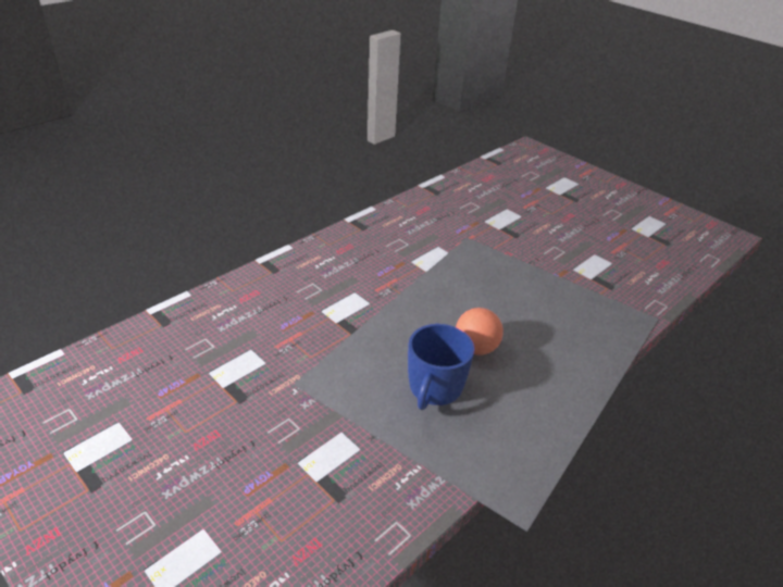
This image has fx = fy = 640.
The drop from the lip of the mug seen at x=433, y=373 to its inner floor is 6.7 centimeters.
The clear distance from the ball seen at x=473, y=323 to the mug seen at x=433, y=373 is 2.4 centimeters.
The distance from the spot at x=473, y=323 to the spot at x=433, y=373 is 11.9 centimeters.
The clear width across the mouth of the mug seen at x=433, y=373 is 7.6 centimeters.
